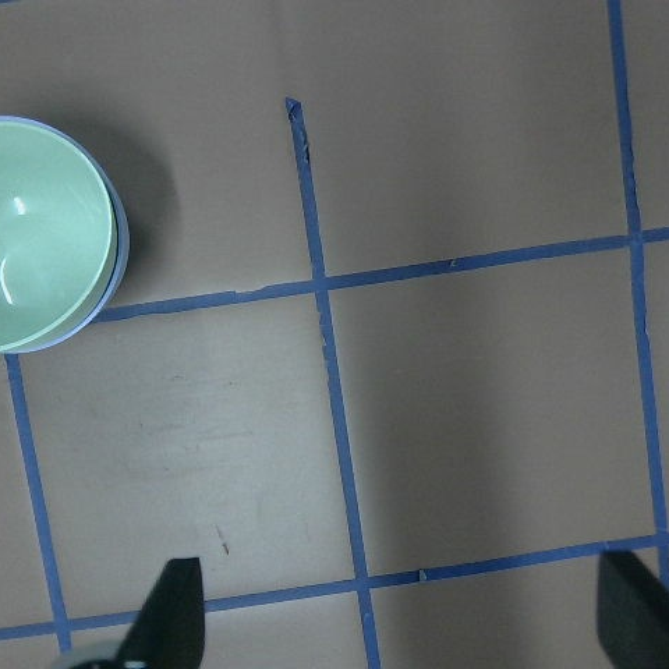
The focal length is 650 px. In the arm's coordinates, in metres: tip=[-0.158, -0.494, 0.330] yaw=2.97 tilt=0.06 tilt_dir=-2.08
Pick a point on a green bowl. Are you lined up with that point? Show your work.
Green bowl: pixel (4, 219)
Going straight down, the gripper lands at: (356, 388)
Offset right in the picture ≈ -0.252 m
Offset up in the picture ≈ 0.131 m
Picture right, in the arm's axes = (cos(yaw), sin(yaw)) = (cos(2.97), sin(2.97)) = (-0.985, 0.171)
Picture up, in the arm's axes = (-sin(yaw), cos(yaw)) = (-0.171, -0.985)
Move = offset right × picture right + offset up × picture up = -0.252 × (-0.985, 0.171) + 0.131 × (-0.171, -0.985) = (0.226, -0.172) m
Goal = tip + move = (-0.158, -0.494) + (0.226, -0.172) = (0.068, -0.666) m
Length of the move = √(0.226² + (-0.172)²) = 0.284 m
Lined up (within 0.02 m)? 0.284 ≥ 0.02, so no
